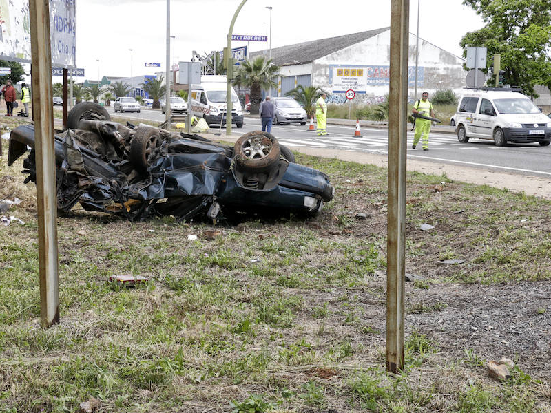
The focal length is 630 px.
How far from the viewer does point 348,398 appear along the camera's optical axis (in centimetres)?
312

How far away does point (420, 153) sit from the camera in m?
18.5

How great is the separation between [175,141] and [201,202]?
98 cm

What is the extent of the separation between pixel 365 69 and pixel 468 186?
167 ft

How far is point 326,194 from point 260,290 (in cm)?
342

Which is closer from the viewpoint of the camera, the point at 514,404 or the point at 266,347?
the point at 514,404

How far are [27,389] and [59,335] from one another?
0.73 meters

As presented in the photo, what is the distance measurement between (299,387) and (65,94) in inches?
497

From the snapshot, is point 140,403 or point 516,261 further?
point 516,261

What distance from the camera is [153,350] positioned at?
361 cm

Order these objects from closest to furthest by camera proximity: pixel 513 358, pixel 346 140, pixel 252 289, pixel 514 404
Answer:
pixel 514 404 → pixel 513 358 → pixel 252 289 → pixel 346 140

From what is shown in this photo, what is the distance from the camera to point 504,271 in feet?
19.0

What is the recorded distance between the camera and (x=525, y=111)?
21.6 metres

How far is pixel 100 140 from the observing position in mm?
8582

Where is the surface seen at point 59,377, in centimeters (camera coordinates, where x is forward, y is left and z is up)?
(325, 112, -89)

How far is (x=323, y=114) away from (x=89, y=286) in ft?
73.3

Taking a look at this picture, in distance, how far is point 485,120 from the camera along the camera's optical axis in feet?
71.4

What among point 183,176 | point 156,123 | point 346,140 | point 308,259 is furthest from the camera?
point 156,123

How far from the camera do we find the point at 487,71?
45009 mm

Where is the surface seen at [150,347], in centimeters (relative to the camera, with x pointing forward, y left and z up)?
(365, 73, -82)

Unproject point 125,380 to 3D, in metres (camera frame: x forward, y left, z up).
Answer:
(3.24, 0.78, -0.90)

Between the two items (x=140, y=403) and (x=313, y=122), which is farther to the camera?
(x=313, y=122)

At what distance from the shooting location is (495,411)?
9.71ft
